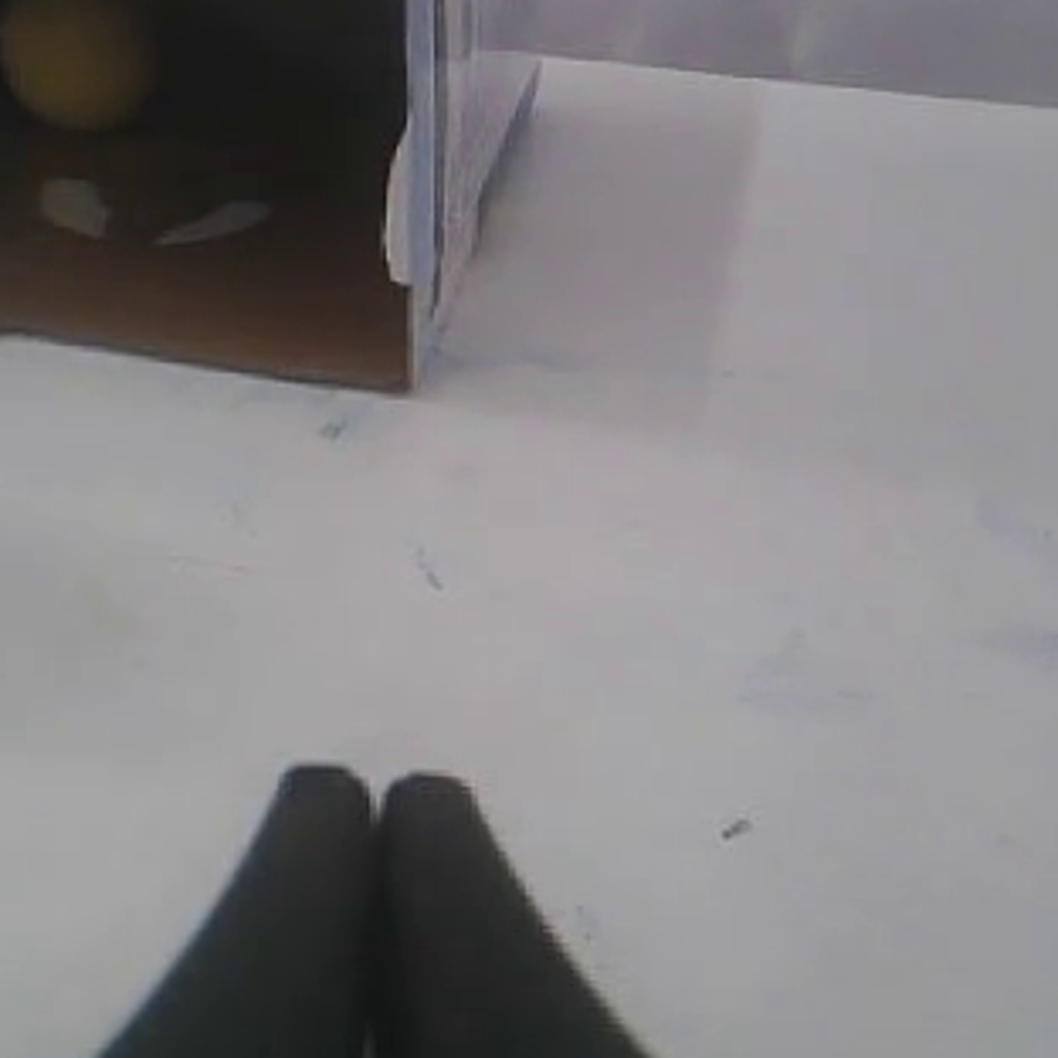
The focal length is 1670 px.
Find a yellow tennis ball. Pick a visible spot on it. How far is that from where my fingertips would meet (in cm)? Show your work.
Where the fingertips would meet: pixel (367, 898), depth ≈ 12.0 cm
Yellow tennis ball: pixel (76, 42), depth ≈ 61.0 cm
Forward = object depth - fingertip depth = 61.0 - 12.0 = 49.0 cm
Right of the fingertips ≈ -10.8 cm
Down from the fingertips ≈ -18.2 cm
Distance = √(forward² + right² + down²) = √(49.0² + (-10.8)² + (-18.2)²) = 53.4 cm
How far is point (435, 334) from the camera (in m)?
0.51
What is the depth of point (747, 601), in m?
0.41
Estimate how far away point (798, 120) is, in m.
0.67
